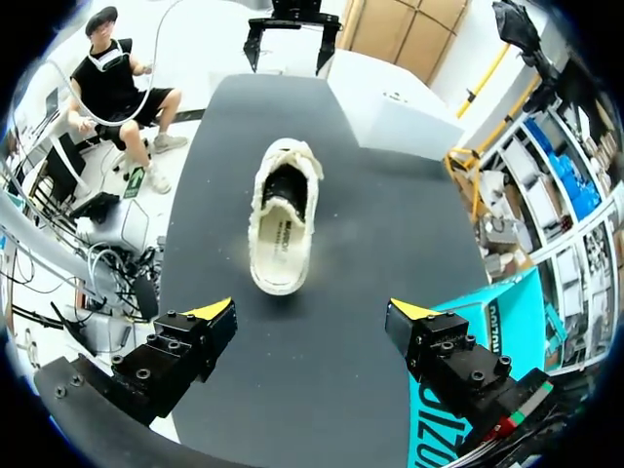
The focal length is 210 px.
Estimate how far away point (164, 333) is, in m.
0.063
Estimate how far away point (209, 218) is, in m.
0.297
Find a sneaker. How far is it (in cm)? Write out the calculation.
Position in the image: (281, 219)
Edge pixels: (251, 211), (314, 221)
Size in pixels = sqrt((314 - 251)^2 + (221 - 211)^2) = 64 px
Physical size: about 7.8 cm
Distance from the camera = focal length * physical size / size in pixels = 210 * 7.8 / 64 = 25.6 cm
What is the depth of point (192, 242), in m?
0.275
